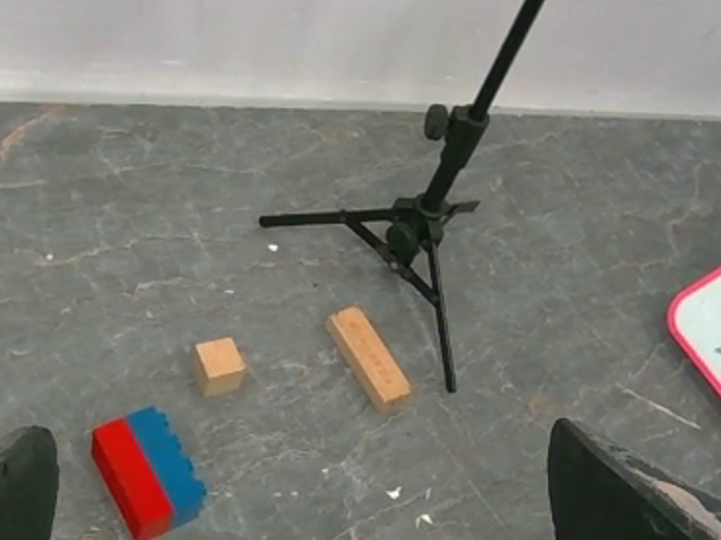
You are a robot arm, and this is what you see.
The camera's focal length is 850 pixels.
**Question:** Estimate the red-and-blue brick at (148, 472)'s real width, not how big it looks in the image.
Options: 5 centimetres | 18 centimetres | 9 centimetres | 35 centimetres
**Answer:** 5 centimetres

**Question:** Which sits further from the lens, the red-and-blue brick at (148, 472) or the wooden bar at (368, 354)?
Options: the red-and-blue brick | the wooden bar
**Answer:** the wooden bar

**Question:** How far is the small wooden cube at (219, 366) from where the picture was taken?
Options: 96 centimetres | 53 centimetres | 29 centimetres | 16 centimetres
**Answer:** 53 centimetres

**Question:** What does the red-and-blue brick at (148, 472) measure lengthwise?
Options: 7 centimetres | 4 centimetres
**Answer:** 7 centimetres

